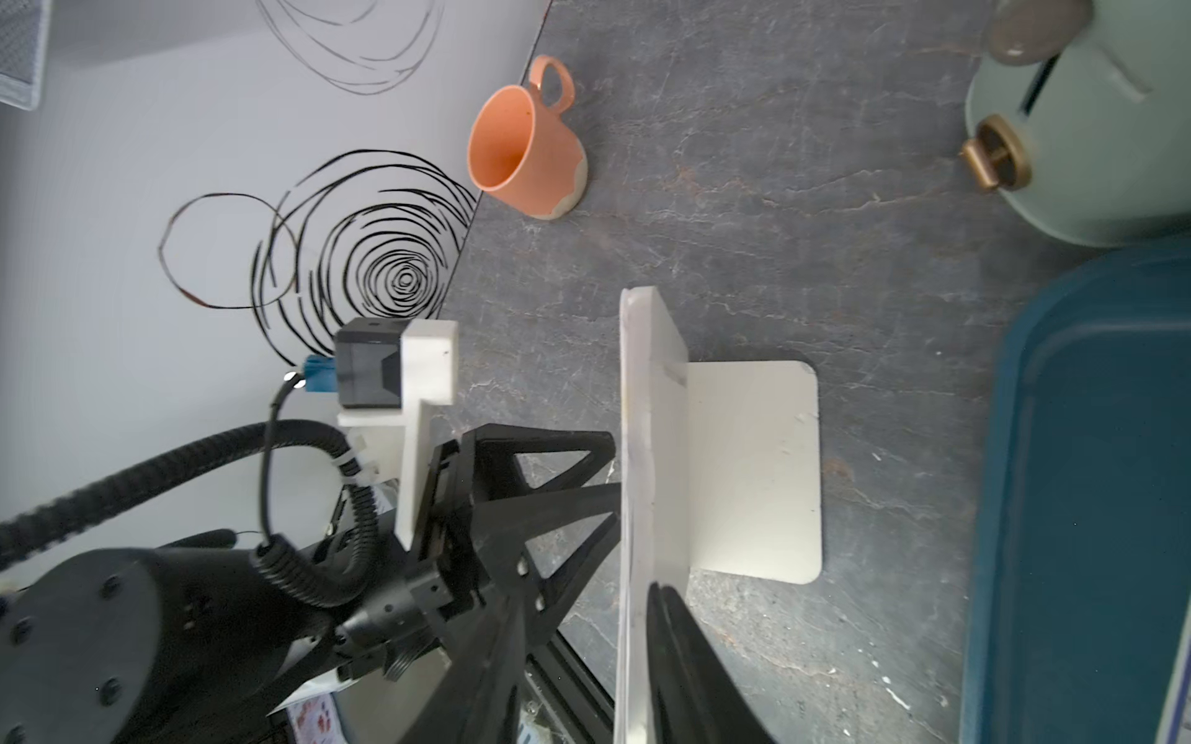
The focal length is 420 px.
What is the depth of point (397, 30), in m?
0.453
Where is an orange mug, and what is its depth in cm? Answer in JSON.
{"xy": [527, 159], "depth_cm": 36.2}
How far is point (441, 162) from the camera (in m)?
0.550
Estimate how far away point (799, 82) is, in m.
0.323
